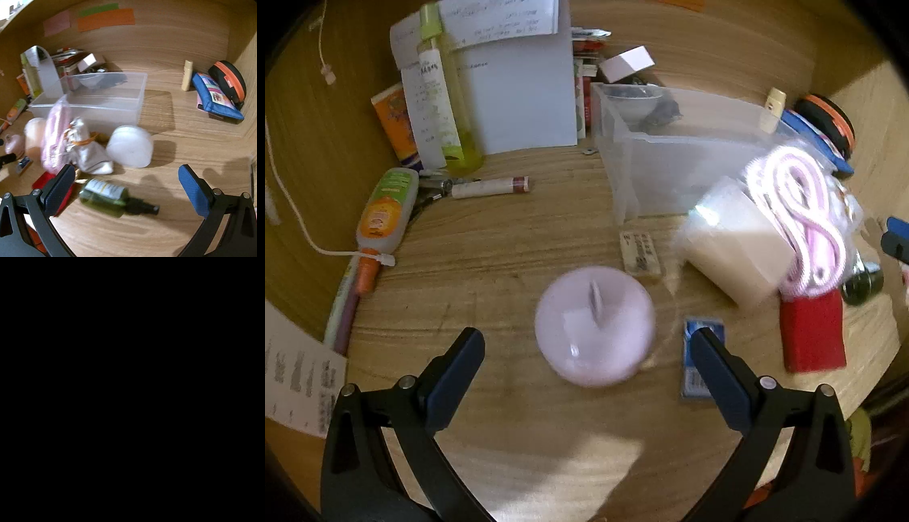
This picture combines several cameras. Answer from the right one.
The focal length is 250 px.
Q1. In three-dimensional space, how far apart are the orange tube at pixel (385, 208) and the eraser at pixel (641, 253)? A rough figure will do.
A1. 24 cm or so.

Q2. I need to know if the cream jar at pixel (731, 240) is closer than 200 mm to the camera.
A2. yes

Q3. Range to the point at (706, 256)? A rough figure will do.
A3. Estimated at 13 cm.

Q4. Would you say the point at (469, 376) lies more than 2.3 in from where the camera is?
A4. yes

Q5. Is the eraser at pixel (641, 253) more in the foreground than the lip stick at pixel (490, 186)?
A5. yes

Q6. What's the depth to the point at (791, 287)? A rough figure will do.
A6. Depth: 13 cm.

